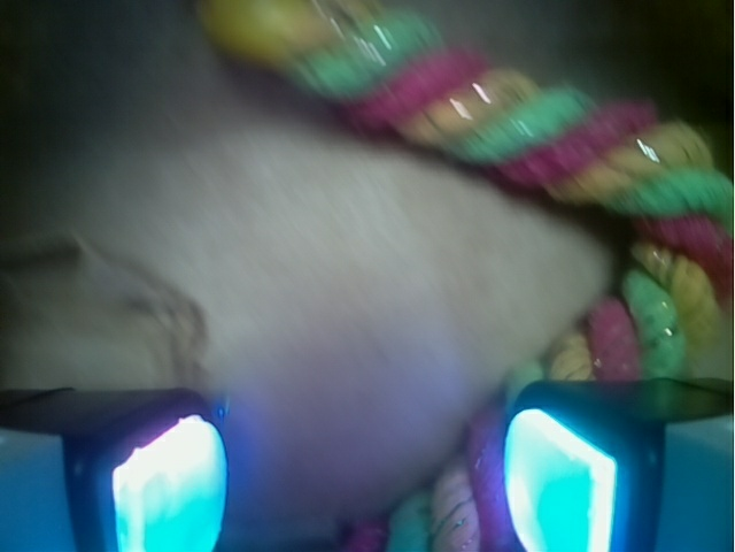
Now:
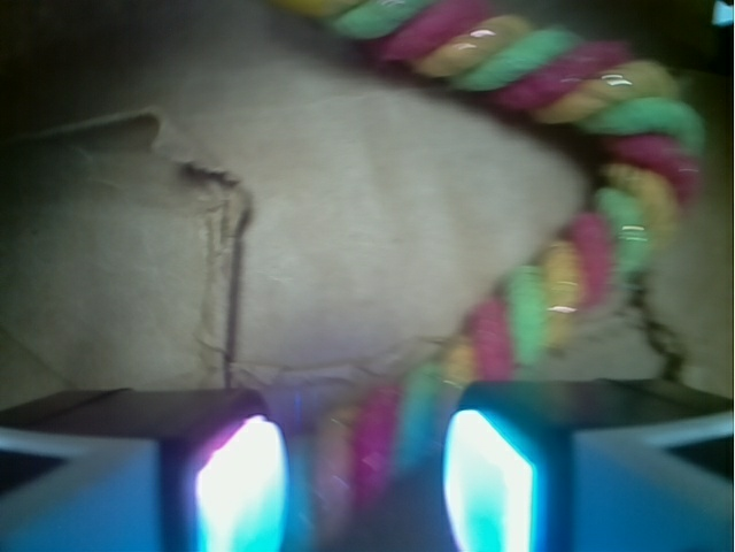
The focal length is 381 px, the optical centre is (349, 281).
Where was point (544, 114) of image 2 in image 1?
[564, 192]
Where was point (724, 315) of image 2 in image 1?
out of view
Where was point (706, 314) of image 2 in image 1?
out of view
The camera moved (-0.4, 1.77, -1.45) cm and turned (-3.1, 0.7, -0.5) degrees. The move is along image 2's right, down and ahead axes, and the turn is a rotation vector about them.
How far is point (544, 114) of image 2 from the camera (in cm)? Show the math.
Same point in image 1: (564, 192)
Lens distortion: too large to triangulate
Depth by eye ≈ 8.4 cm
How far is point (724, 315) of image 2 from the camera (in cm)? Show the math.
Same point in image 1: out of view, so can't triangulate
Depth by eye ≈ 9.4 cm
